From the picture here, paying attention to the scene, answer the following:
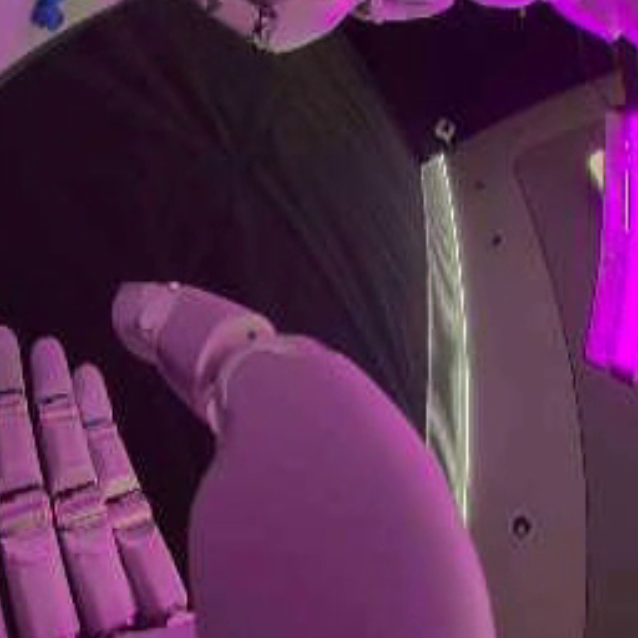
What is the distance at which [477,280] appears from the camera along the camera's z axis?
204.9 cm

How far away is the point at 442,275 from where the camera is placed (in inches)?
87.98

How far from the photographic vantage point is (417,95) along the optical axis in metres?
2.218

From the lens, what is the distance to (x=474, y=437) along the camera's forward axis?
1.735 metres

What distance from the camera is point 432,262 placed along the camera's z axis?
2267 millimetres

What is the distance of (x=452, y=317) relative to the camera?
2.114 metres

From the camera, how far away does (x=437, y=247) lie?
7.584 ft
